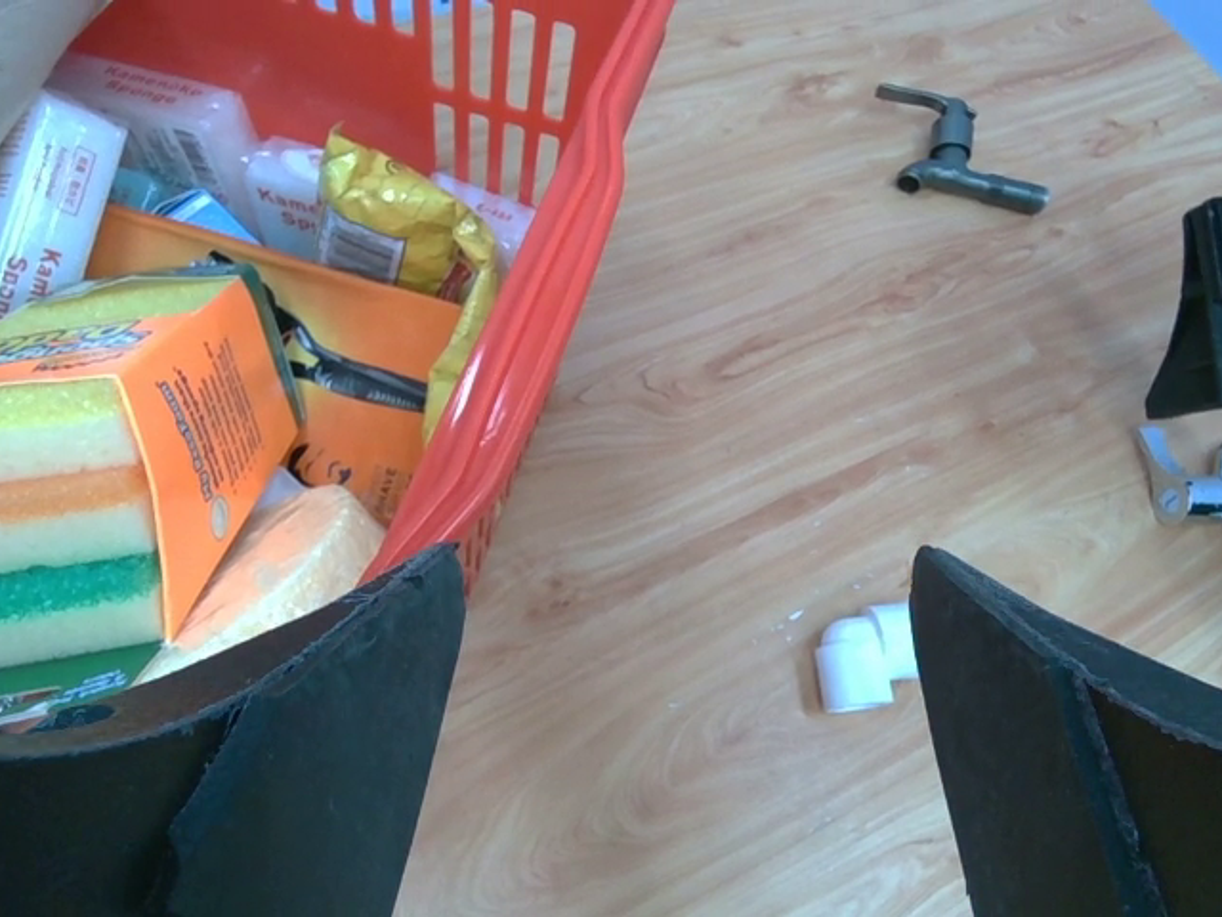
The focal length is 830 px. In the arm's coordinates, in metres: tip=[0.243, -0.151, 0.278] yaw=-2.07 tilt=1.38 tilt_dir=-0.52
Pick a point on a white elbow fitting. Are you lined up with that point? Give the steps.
White elbow fitting: pixel (865, 648)
Going straight down, the gripper lands at: (614, 774)
Gap right in the picture ~ 0.117 m
Gap up in the picture ~ 0.056 m
Picture right, in the arm's axes = (cos(yaw), sin(yaw)) = (cos(-2.07), sin(-2.07)) = (-0.479, -0.878)
Picture up, in the arm's axes = (-sin(yaw), cos(yaw)) = (0.878, -0.479)
Move = gap right * picture right + gap up * picture up = 0.117 * (-0.479, -0.878) + 0.056 * (0.878, -0.479) = (-0.007, -0.130) m
New position = tip + move = (0.243, -0.151) + (-0.007, -0.130) = (0.236, -0.281) m
Distance to move = sqrt((-0.007)**2 + (-0.130)**2) = 0.130 m
Lined up (within 0.02 m)? 0.130 >= 0.02, so no
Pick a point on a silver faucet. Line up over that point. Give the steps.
Silver faucet: pixel (1215, 497)
Going straight down, the gripper lands at: (614, 774)
Gap right in the picture ~ 0.341 m
Gap up in the picture ~ 0.156 m
Picture right, in the arm's axes = (cos(yaw), sin(yaw)) = (cos(-2.07), sin(-2.07)) = (-0.479, -0.878)
Picture up, in the arm's axes = (-sin(yaw), cos(yaw)) = (0.878, -0.479)
Move = gap right * picture right + gap up * picture up = 0.341 * (-0.479, -0.878) + 0.156 * (0.878, -0.479) = (-0.026, -0.374) m
New position = tip + move = (0.243, -0.151) + (-0.026, -0.374) = (0.217, -0.525) m
Distance to move = sqrt((-0.026)**2 + (-0.374)**2) = 0.375 m
Lined up already (within 0.02 m)? 0.375 >= 0.02, so no
